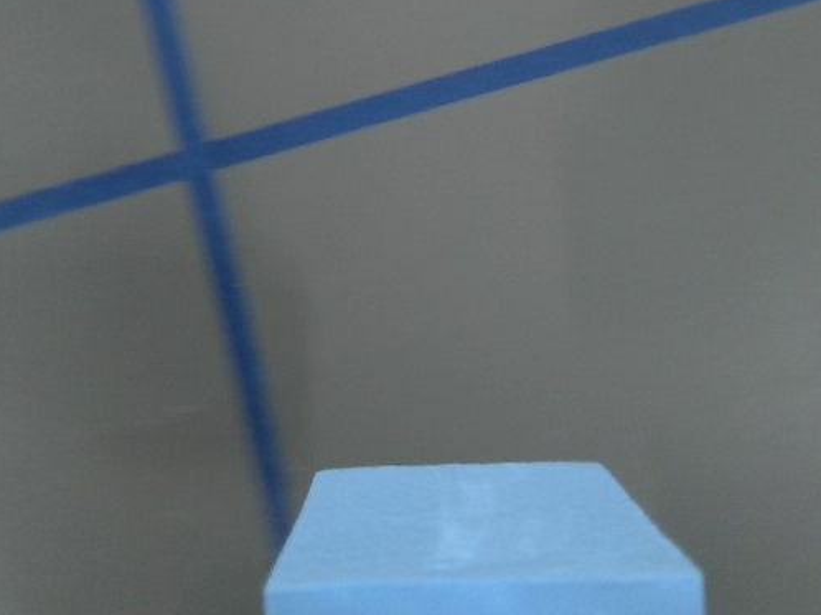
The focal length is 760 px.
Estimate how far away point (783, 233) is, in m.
0.267
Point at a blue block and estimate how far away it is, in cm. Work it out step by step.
Pixel: (455, 539)
Edge pixels: (289, 539), (666, 539)
Span in pixels = 666 - 289 = 377 px
Physical span ≈ 6.0 cm
Distance = focal length · physical span / span in pixels = 760 · 6.0 / 377 = 12.1 cm
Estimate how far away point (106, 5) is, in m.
0.260
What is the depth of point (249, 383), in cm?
26.5
